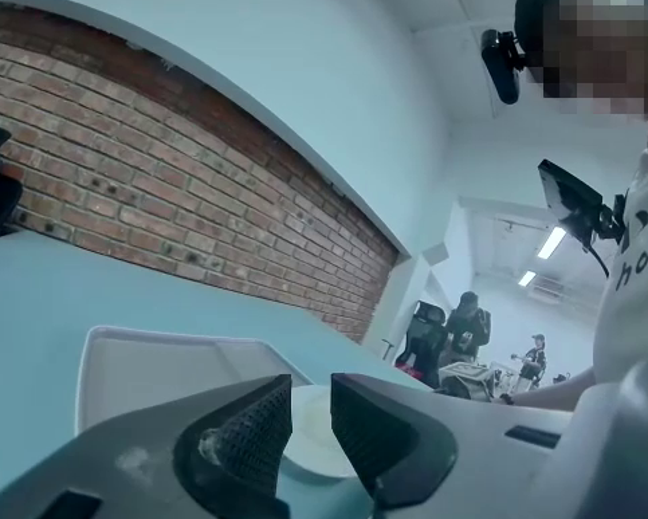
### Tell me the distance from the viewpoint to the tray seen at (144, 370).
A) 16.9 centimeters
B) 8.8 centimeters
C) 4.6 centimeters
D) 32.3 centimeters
A

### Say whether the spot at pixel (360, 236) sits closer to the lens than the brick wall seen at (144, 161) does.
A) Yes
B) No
B

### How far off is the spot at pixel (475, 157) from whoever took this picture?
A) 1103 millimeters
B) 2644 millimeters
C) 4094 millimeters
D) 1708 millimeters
D

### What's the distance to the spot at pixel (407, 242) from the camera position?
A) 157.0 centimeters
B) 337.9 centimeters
A

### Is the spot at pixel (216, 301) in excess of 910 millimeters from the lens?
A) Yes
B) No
B

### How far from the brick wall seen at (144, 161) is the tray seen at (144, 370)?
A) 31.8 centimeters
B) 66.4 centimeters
B

